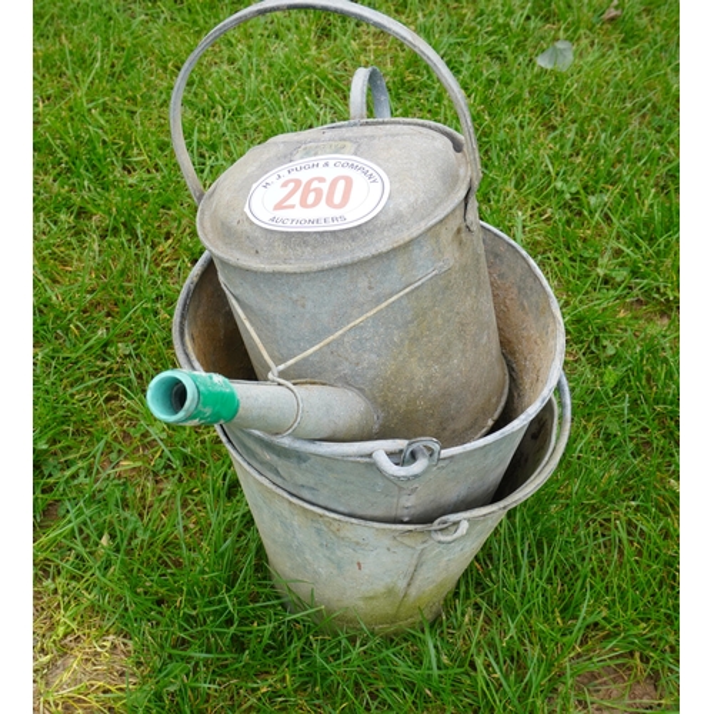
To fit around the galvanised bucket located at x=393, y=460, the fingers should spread 28.1 centimetres.
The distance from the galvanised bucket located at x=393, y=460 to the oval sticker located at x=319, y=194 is 19.5 centimetres.
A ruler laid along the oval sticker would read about 10.1 centimetres.
